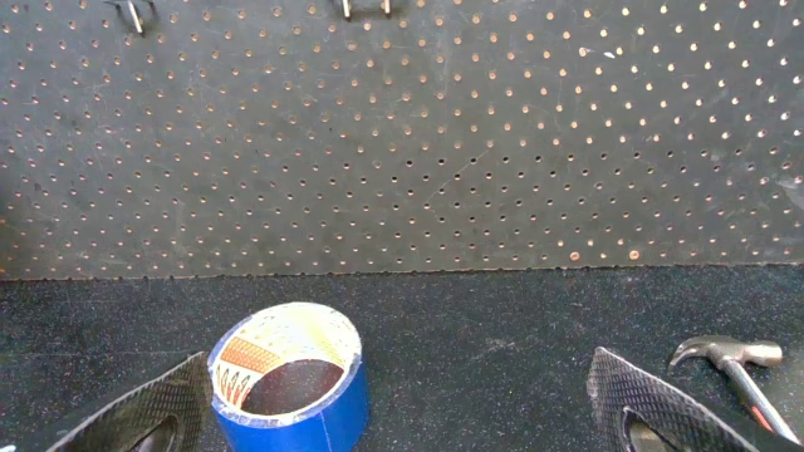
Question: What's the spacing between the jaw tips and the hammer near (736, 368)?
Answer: 26.7 centimetres

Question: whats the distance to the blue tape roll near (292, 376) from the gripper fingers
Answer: 21.1 centimetres

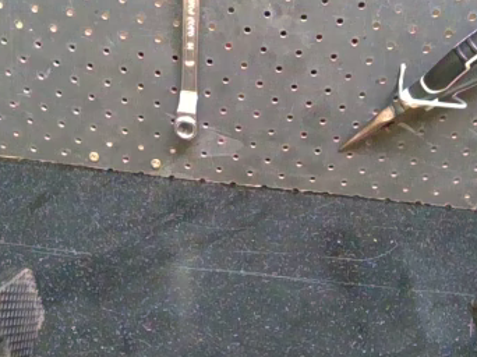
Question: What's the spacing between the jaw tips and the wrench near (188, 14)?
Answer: 25.2 centimetres

